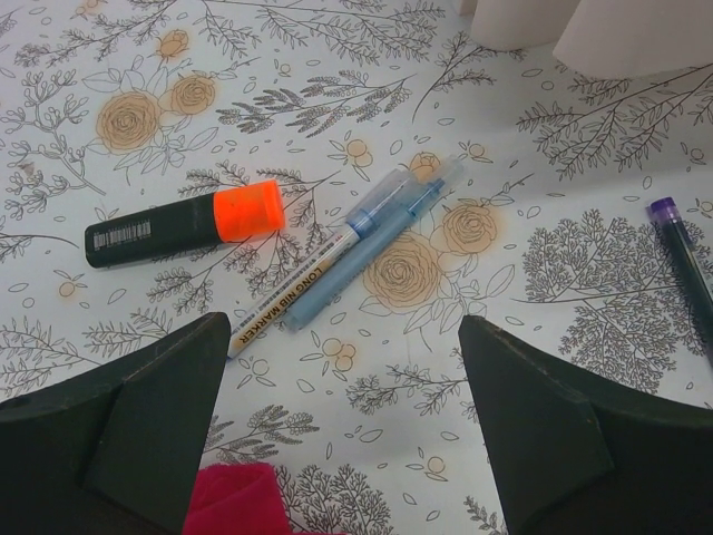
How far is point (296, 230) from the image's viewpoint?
0.230 meters

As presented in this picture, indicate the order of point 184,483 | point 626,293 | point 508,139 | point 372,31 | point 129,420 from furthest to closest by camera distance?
point 372,31 → point 508,139 → point 626,293 → point 184,483 → point 129,420

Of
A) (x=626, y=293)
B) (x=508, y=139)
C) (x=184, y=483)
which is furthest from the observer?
(x=508, y=139)

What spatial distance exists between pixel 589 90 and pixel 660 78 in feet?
0.122

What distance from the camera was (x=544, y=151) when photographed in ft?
0.748

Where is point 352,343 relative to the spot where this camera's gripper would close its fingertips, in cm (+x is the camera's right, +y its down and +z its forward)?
(0.4, 1.7, 6.5)

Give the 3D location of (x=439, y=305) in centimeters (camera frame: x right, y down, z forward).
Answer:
(4.5, 1.7, 21.5)

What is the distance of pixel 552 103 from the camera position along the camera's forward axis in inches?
9.20

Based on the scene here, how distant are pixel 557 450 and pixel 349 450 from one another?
13.6 cm

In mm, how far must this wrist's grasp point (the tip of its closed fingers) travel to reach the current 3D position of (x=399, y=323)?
71

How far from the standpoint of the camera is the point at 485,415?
0.126 metres

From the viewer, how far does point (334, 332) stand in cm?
21.6

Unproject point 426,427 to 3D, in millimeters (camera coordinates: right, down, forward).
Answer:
(36, 72, 203)

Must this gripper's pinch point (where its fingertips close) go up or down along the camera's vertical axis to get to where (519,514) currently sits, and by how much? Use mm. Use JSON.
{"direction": "down", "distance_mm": 39}

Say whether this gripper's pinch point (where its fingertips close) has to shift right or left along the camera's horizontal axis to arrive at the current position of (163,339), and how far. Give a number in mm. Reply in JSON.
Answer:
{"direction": "left", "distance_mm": 48}

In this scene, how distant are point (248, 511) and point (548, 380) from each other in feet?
0.504

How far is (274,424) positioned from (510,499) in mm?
128

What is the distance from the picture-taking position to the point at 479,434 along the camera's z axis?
0.200 meters

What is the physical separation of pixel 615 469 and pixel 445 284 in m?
0.154

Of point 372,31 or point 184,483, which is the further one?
point 372,31

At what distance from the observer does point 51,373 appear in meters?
0.224

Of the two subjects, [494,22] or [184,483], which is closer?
[184,483]

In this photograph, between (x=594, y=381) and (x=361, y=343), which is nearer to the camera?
(x=594, y=381)

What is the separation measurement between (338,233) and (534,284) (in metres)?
0.099

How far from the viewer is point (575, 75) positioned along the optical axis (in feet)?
0.775

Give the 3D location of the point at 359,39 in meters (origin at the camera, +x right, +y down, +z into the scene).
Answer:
(0.007, -0.135, 0.253)

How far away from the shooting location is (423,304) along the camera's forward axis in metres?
0.215
